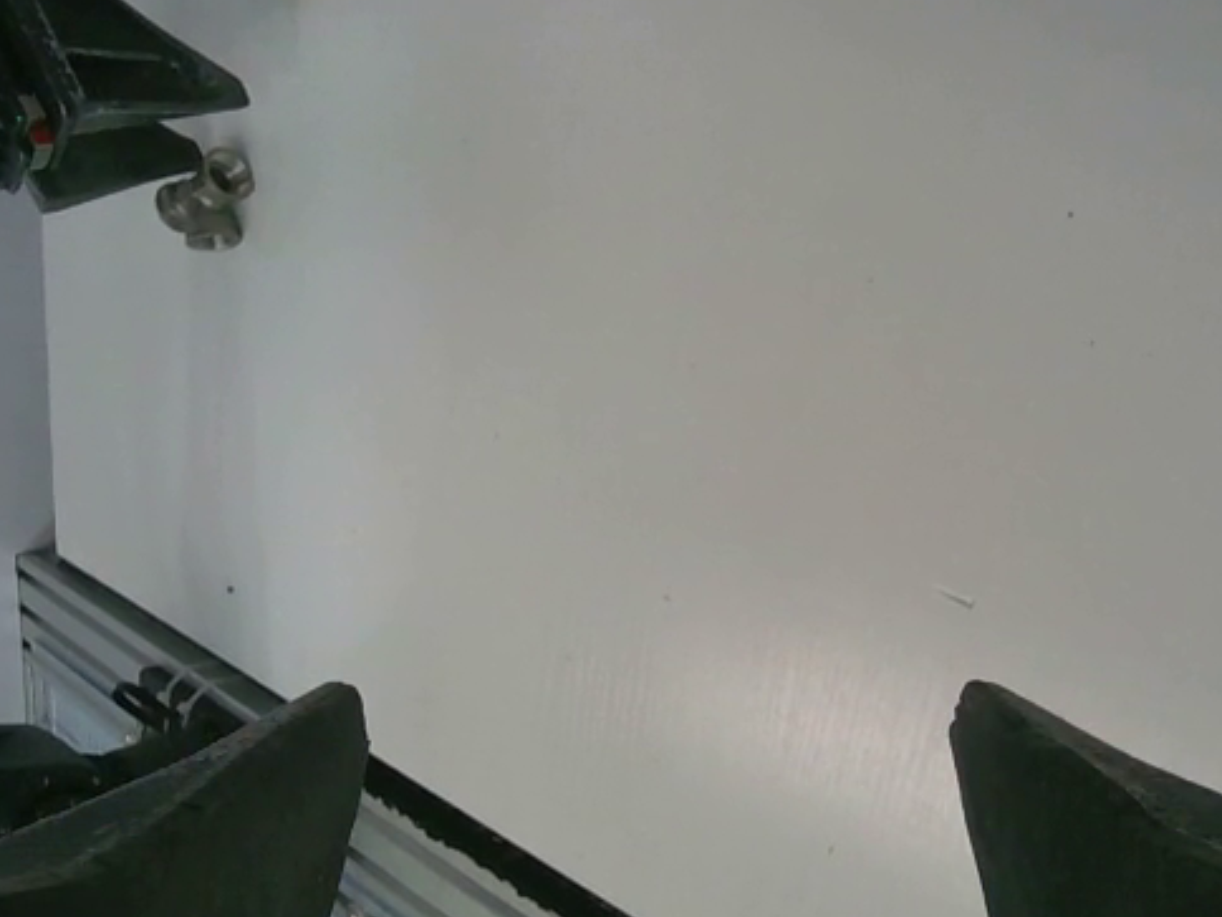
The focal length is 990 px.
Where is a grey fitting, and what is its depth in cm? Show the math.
Pixel: (198, 205)
Edge pixels: (180, 231), (252, 175)
Size in the image = √((252 - 180)² + (231 - 175)²) = 91 px
True size ≈ 4.7 cm
Distance from the camera = focal length · true size / size in the image = 990 · 4.7 / 91 = 51.1 cm
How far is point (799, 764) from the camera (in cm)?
35.5
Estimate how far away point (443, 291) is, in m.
0.424
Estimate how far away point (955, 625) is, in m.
0.310
